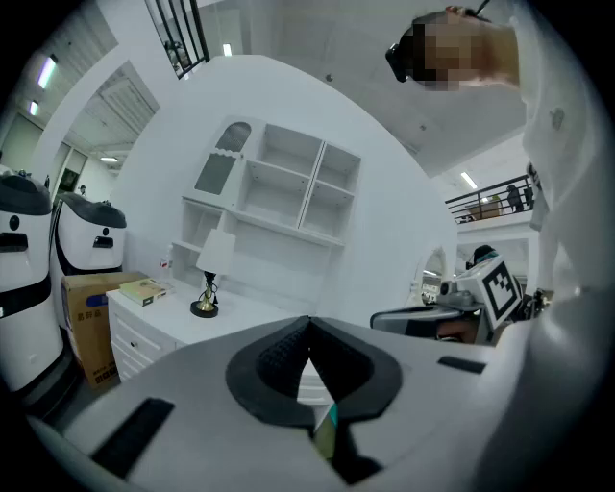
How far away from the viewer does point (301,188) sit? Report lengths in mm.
960
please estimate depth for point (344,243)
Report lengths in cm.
83.2
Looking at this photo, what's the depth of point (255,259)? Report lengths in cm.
96.9
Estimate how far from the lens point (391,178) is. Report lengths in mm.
1237
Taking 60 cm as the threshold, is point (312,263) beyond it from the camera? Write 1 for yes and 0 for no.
1
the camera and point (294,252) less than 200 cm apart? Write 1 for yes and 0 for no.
1
